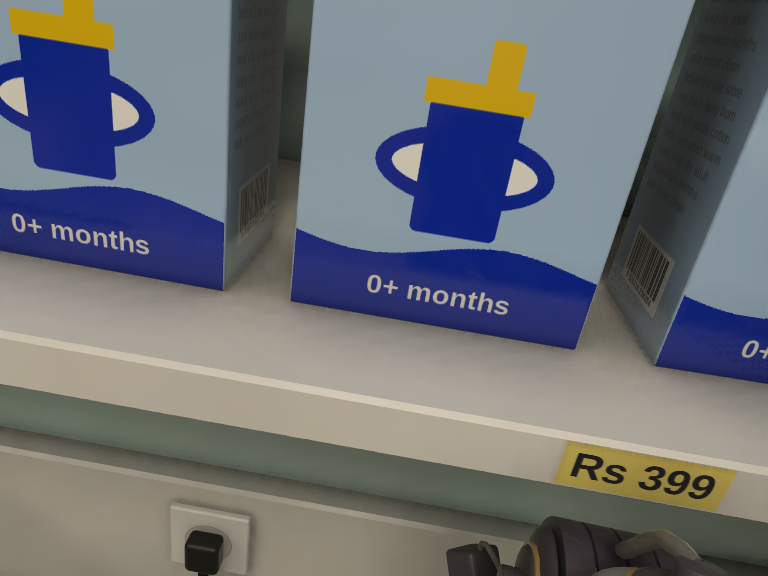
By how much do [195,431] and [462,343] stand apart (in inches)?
17.14

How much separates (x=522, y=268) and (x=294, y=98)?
0.28 m

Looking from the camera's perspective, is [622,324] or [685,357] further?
[622,324]

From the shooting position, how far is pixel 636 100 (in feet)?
0.70

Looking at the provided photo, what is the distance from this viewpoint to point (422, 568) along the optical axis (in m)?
0.62

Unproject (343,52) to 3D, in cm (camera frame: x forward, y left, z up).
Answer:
(21.6, 1.5, 8.6)

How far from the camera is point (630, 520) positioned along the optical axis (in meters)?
0.60

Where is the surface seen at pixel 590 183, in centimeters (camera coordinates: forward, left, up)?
(22.9, -8.0, 4.1)

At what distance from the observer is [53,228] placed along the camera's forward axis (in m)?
0.26

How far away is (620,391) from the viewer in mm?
238

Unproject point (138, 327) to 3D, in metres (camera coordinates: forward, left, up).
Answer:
(0.230, 0.096, -0.015)

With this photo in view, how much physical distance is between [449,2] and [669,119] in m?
0.14

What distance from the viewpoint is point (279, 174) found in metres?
0.43

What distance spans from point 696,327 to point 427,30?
164 millimetres

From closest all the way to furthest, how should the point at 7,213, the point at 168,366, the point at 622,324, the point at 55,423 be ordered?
1. the point at 168,366
2. the point at 7,213
3. the point at 622,324
4. the point at 55,423

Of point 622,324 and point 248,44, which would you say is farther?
point 622,324

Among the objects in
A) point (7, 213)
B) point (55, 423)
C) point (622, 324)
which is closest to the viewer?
point (7, 213)

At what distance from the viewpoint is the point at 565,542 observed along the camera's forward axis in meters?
0.23

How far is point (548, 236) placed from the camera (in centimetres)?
24.0

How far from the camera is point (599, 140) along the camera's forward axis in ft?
0.73

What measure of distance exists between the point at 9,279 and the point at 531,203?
8.60 inches

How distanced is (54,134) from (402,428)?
0.600 feet

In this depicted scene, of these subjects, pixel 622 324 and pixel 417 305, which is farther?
pixel 622 324
